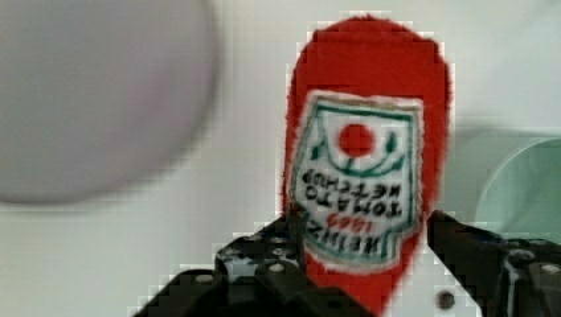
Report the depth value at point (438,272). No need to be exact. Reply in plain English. Depth: 29 centimeters.
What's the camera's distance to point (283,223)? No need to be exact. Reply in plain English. Somewhere near 14 centimeters.
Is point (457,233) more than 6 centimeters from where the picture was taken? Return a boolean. true
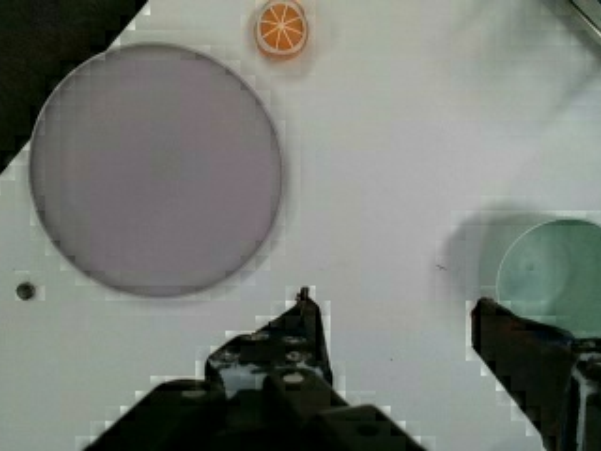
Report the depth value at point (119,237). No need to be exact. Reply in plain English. Depth: 54 centimeters.
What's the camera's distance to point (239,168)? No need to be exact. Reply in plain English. Somewhere near 55 centimeters.
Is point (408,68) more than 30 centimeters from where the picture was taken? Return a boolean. true
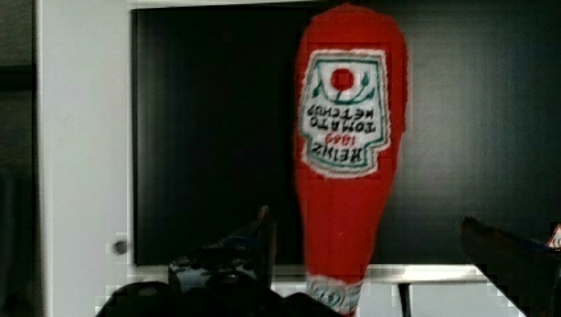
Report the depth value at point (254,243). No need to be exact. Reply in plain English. Depth: 13 centimeters.
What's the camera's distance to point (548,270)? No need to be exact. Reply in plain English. Somewhere near 12 centimeters.
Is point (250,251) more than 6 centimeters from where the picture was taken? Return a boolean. true
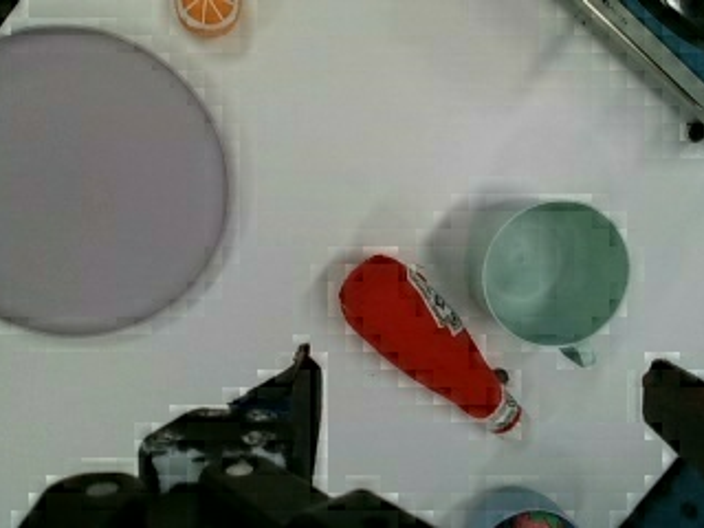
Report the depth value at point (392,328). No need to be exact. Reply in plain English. Depth: 54 centimeters.
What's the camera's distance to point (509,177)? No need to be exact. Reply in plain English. Somewhere near 56 centimeters.
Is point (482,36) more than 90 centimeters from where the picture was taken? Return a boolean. false
